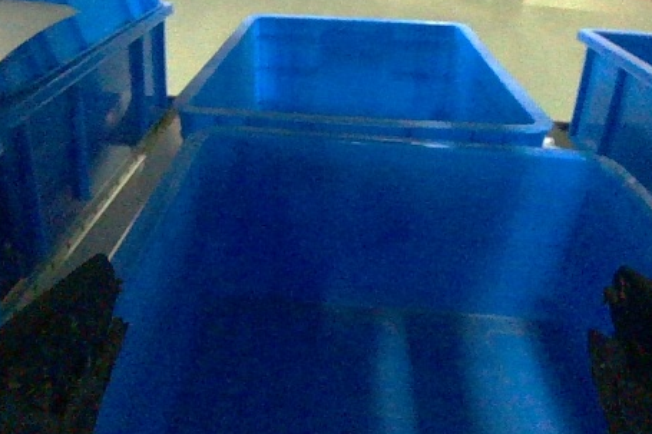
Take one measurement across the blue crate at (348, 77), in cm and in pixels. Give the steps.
Physical span: about 32.4 cm
Endpoints: (201, 72), (517, 84)
Apparent span = sqrt((517 - 201)^2 + (84 - 72)^2) = 316 px
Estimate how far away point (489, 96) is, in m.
0.644
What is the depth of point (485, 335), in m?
0.477
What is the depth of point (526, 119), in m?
0.519
